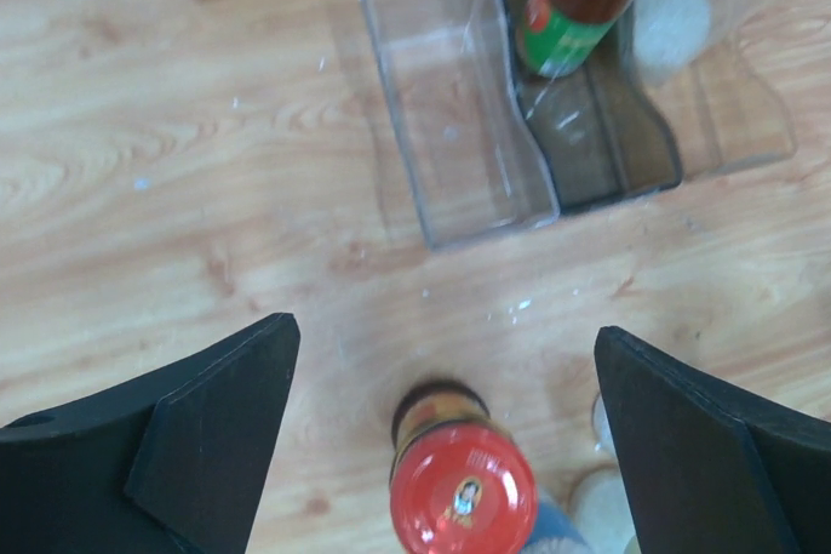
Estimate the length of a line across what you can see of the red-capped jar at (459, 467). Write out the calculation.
Physical size ≈ 6.0 cm
Endpoints: (393, 467), (528, 467)
Size in the image = 528 − 393 = 135 px
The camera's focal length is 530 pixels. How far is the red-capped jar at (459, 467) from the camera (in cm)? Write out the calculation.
Depth = focal length × physical size ÷ size in the image = 530 × 6.0 ÷ 135 = 23.6 cm
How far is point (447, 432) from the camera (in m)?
0.231
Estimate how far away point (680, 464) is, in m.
0.095
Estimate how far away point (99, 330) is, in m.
0.342
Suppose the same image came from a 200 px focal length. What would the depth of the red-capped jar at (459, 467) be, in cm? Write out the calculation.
Depth = focal length × physical size ÷ size in the image = 200 × 6.0 ÷ 135 = 8.9 cm
